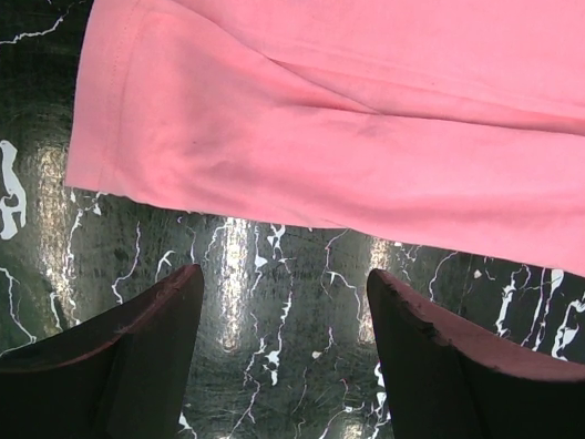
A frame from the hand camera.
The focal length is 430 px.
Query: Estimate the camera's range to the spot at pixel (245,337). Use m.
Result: Estimated at 0.284 metres.
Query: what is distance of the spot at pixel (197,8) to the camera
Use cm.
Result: Roughly 22.4 centimetres from the viewpoint.
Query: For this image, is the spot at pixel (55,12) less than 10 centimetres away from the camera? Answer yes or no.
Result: no
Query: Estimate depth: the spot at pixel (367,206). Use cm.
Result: It's about 27.3 centimetres away.
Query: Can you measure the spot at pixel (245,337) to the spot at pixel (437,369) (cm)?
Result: roughly 21.4 centimetres
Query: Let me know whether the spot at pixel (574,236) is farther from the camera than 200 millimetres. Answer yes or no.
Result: yes
